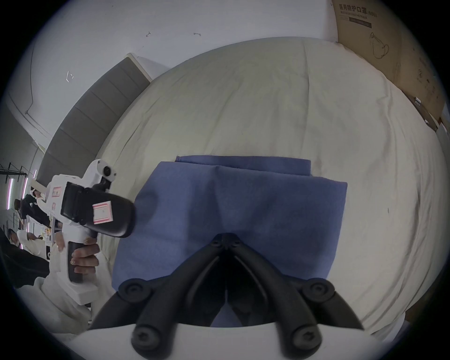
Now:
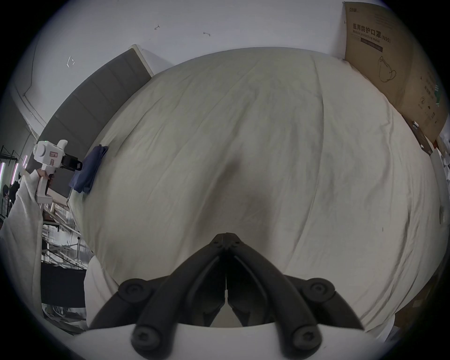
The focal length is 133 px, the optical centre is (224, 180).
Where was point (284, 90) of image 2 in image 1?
[269, 75]
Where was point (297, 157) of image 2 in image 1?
[278, 136]
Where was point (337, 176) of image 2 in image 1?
[325, 151]
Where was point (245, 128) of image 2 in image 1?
[227, 115]
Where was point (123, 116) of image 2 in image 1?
[125, 121]
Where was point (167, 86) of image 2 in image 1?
[163, 89]
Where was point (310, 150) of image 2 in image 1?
[293, 127]
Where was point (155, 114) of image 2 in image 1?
[152, 116]
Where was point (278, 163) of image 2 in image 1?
[257, 144]
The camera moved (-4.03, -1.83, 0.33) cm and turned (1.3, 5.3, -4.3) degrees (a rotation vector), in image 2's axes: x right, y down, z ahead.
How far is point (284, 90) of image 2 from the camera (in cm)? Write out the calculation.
Same point in image 1: (269, 75)
Lens distortion: too large to triangulate
Depth by eye: about 24.2 cm
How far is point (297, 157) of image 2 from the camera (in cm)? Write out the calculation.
Same point in image 1: (278, 136)
Lens distortion: too large to triangulate
Depth by eye: about 16.5 cm
